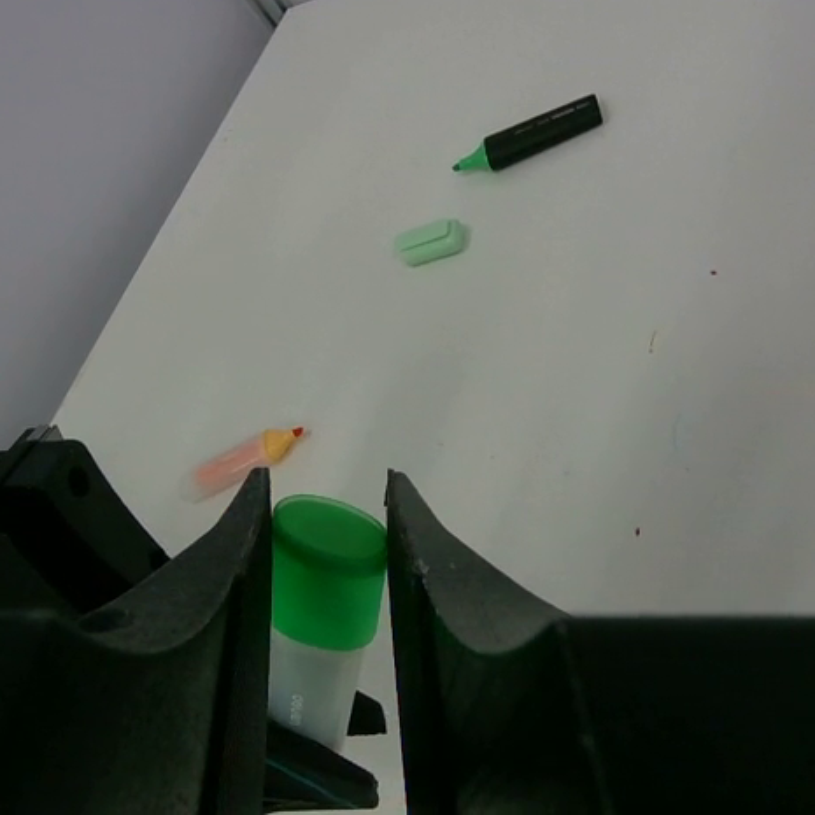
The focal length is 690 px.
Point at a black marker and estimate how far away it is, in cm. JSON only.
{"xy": [542, 132], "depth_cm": 43.6}
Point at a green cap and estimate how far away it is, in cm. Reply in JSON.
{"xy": [332, 547], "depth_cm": 14.3}
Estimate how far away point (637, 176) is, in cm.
39.3
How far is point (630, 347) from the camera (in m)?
0.34
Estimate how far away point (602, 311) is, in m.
0.36
